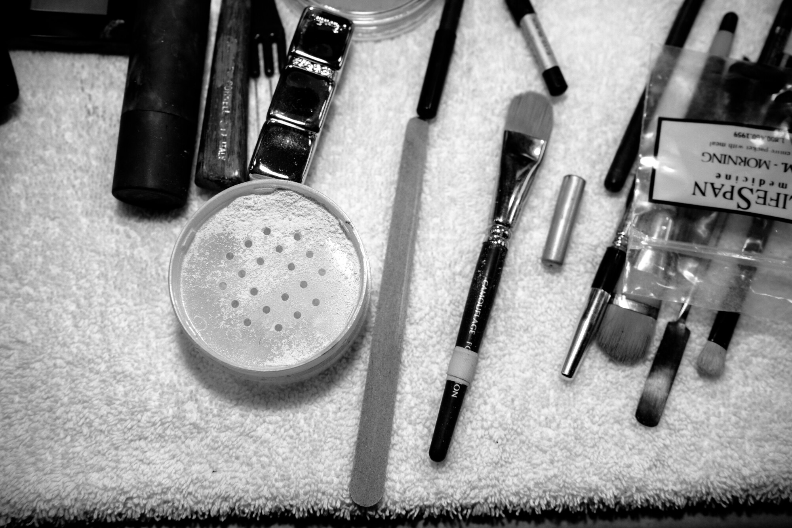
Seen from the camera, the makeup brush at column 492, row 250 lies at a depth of 376mm.
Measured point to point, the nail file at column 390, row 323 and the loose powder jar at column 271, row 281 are 56mm apart.
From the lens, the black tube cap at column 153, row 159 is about 372mm away.
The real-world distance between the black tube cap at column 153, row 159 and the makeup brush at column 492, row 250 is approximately 155mm.
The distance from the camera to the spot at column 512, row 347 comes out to 382mm.
